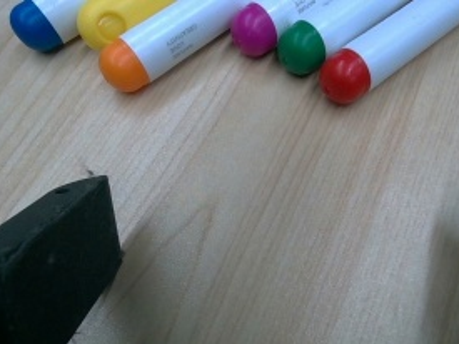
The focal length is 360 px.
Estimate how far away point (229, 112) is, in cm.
11.2
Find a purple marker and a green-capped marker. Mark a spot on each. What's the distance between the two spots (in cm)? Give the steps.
Purple marker: at (266, 19), depth ≈ 10.9 cm
Green-capped marker: at (299, 47), depth ≈ 10.6 cm
Offset across the image ≈ 1.4 cm
Depth offset = 10.9 − 10.6 = 0.3 cm
Straight-line distance = √(offset across the image² + depth offset²) = √(1.4² + 0.3²) = 1.4 cm
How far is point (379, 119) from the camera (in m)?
0.112
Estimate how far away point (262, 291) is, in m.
0.092
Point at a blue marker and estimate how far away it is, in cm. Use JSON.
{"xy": [42, 19], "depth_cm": 11.0}
